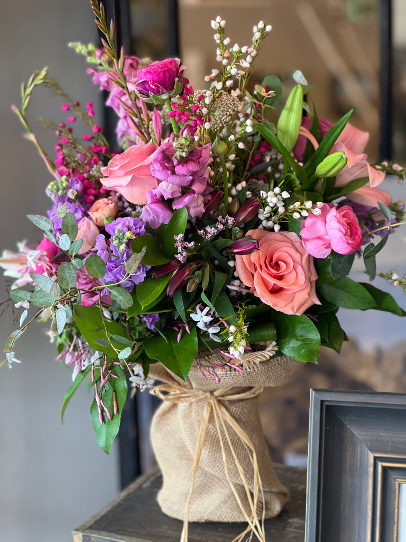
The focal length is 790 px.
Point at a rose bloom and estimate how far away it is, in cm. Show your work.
Pixel: (279, 272)
Opposite edges: (248, 231), (307, 308)
Size in the image = sqrt((307 - 248)^2 + (308 - 231)^2) = 97 px
True size: about 9.8 cm
Distance from the camera = focal length * true size / size in the image = 790 * 9.8 / 97 = 79.8 cm
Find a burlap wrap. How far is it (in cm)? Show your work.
Pixel: (212, 457)
Opposite edges: (203, 521), (245, 355)
Size in the image = sqrt((245 - 203)^2 + (521 - 355)^2) = 171 px
True size: about 20.6 cm
Distance from the camera = focal length * true size / size in the image = 790 * 20.6 / 171 = 95.2 cm
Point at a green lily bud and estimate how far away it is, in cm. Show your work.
Pixel: (291, 118)
Opposite edges: (286, 149), (297, 84)
Size in the image = sqrt((297 - 286)^2 + (149 - 84)^2) = 66 px
True size: about 6.9 cm
Distance from the camera = focal length * true size / size in the image = 790 * 6.9 / 66 = 82.6 cm
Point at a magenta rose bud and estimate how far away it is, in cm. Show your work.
Pixel: (158, 80)
Opposite edges: (130, 90), (185, 67)
Size in the image = sqrt((185 - 130)^2 + (90 - 67)^2) = 60 px
True size: about 5.8 cm
Distance from the camera = focal length * true size / size in the image = 790 * 5.8 / 60 = 76.4 cm
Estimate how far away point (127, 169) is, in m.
0.786
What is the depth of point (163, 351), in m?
0.820
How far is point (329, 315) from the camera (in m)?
0.889
